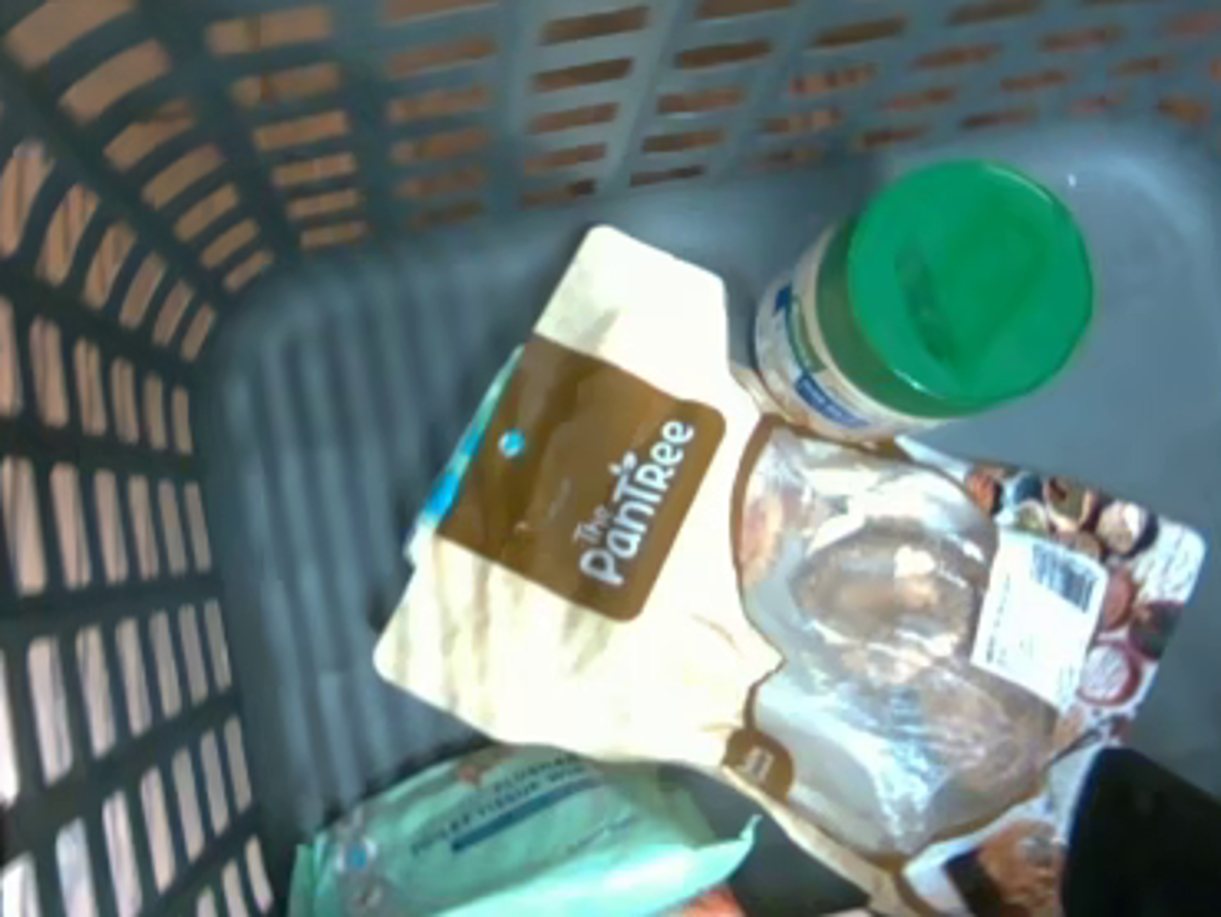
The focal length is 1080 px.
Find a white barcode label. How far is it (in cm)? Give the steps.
Pixel: (1041, 615)
Edge pixels: (1022, 684), (1057, 546)
Apparent span = √((1057 − 1022)² + (684 − 546)²) = 142 px
True span ≈ 4.5 cm
Depth = focal length × true span / apparent span = 1080 × 4.5 / 142 = 34.2 cm
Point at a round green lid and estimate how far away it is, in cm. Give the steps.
Pixel: (968, 258)
Edge pixels: (941, 166), (999, 400)
Apparent span = √((999 − 941)² + (400 − 166)²) = 241 px
True span ≈ 6.2 cm
Depth = focal length × true span / apparent span = 1080 × 6.2 / 241 = 27.8 cm
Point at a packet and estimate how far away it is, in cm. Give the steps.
Pixel: (783, 611)
Edge pixels: (465, 443), (1117, 739)
Apparent span = √((1117 − 465)² + (739 − 443)²) = 716 px
True span ≈ 21.9 cm
Depth = focal length × true span / apparent span = 1080 × 21.9 / 716 = 33.0 cm
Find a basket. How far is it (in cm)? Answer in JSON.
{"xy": [28, 173], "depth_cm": 21.3}
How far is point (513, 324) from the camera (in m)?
0.353
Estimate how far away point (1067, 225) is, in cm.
27.7
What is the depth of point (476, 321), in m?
0.353
